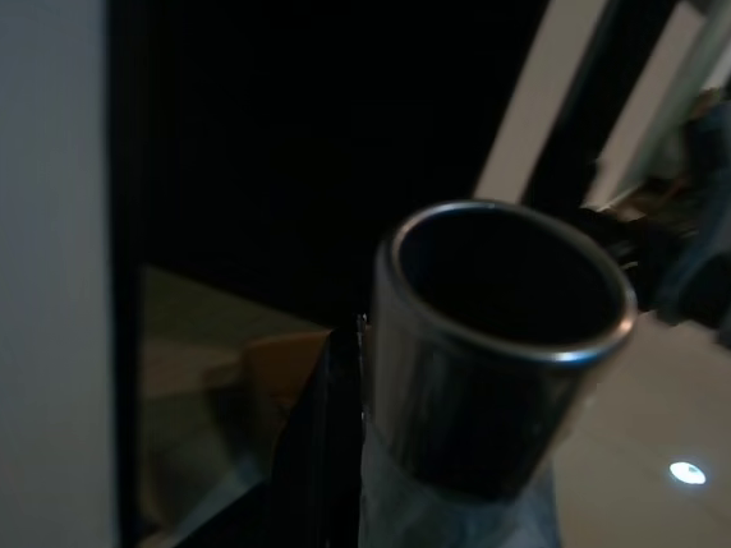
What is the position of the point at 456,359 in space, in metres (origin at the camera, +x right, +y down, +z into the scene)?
(0.017, 0.016, 0.096)

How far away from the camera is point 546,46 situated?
0.963 m

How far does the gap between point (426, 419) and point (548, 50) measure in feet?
3.331

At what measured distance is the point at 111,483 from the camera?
0.631 meters

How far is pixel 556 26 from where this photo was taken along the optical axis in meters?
0.942

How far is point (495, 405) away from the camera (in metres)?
0.096

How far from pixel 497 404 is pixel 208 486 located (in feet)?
2.838

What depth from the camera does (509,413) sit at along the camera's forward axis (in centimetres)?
9.6

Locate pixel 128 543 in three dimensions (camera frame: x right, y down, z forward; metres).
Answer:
(-0.336, 0.382, 0.694)

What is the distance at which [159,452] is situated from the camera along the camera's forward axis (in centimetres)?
86.0

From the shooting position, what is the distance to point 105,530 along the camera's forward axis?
67.5 centimetres

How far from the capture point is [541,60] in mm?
977

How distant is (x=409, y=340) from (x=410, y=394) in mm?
19

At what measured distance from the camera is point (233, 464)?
2.866 ft

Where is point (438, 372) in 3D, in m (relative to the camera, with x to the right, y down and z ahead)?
(0.014, 0.020, 0.102)
